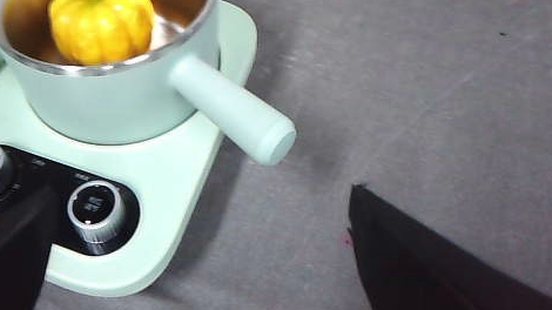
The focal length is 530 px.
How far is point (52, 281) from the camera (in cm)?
32.3
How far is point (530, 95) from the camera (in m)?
0.451
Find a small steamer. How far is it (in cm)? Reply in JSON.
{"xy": [103, 103], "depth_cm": 33.4}
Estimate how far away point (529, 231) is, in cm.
37.8
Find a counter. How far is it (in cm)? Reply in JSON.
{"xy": [426, 33], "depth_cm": 50.1}
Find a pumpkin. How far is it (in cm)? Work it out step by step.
Location: (100, 17)
Edge pixels: (50, 23), (154, 9)
Span in pixels = sqrt((154 - 50)^2 + (23 - 9)^2) = 105 px
Actual span ≈ 7.8 cm
Distance = focal length * actual span / span in pixels = 530 * 7.8 / 105 = 39.4 cm
